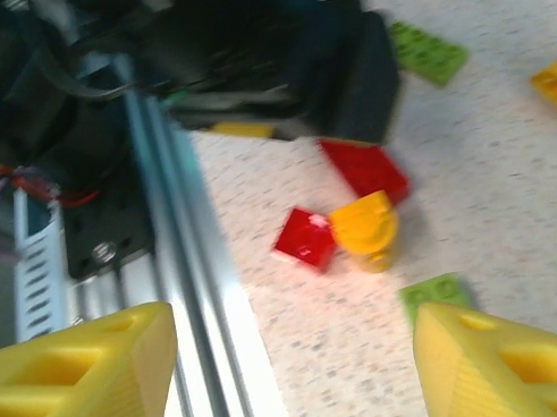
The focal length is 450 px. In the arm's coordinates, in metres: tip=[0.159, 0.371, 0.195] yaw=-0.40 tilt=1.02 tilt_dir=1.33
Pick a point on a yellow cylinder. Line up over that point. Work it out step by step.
Yellow cylinder: pixel (365, 226)
Going straight down, the gripper lands at: (377, 385)
Offset right in the picture ≈ 0.007 m, ignoring height (the point only appears left of the landing spot because of the viewpoint)
Offset up in the picture ≈ 0.073 m
Picture right, in the arm's axes = (cos(yaw), sin(yaw)) = (cos(-0.40), sin(-0.40)) = (0.921, -0.389)
Picture up, in the arm's axes = (-sin(yaw), cos(yaw)) = (0.389, 0.921)
Move = offset right · picture right + offset up · picture up = 0.007 · (0.921, -0.389) + 0.073 · (0.389, 0.921) = (0.035, 0.065) m
New position = tip + move = (0.159, 0.371) + (0.035, 0.065) = (0.194, 0.436) m
Length of the move = √(0.035² + 0.065²) = 0.074 m
Already lined up (within 0.02 m)? 0.074 ≥ 0.02, so no
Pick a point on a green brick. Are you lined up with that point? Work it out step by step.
Green brick: pixel (446, 288)
Going straight down, the gripper lands at: (377, 385)
Offset right in the picture ≈ 0.044 m
Offset up in the picture ≈ 0.045 m
Picture right, in the arm's axes = (cos(yaw), sin(yaw)) = (cos(-0.40), sin(-0.40)) = (0.921, -0.389)
Picture up, in the arm's axes = (-sin(yaw), cos(yaw)) = (0.389, 0.921)
Move = offset right · picture right + offset up · picture up = 0.044 · (0.921, -0.389) + 0.045 · (0.389, 0.921) = (0.058, 0.024) m
New position = tip + move = (0.159, 0.371) + (0.058, 0.024) = (0.217, 0.395) m
Length of the move = √(0.058² + 0.024²) = 0.063 m
Lined up (within 0.02 m)? 0.063 ≥ 0.02, so no
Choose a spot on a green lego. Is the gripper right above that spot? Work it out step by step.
Green lego: pixel (425, 53)
Going straight down, the gripper lands at: (377, 385)
Offset right in the picture ≈ 0.061 m
Offset up in the picture ≈ 0.215 m
Picture right, in the arm's axes = (cos(yaw), sin(yaw)) = (cos(-0.40), sin(-0.40)) = (0.921, -0.389)
Picture up, in the arm's axes = (-sin(yaw), cos(yaw)) = (0.389, 0.921)
Move = offset right · picture right + offset up · picture up = 0.061 · (0.921, -0.389) + 0.215 · (0.389, 0.921) = (0.140, 0.174) m
New position = tip + move = (0.159, 0.371) + (0.140, 0.174) = (0.299, 0.545) m
Length of the move = √(0.140² + 0.174²) = 0.223 m
Lined up (within 0.02 m)? 0.223 ≥ 0.02, so no
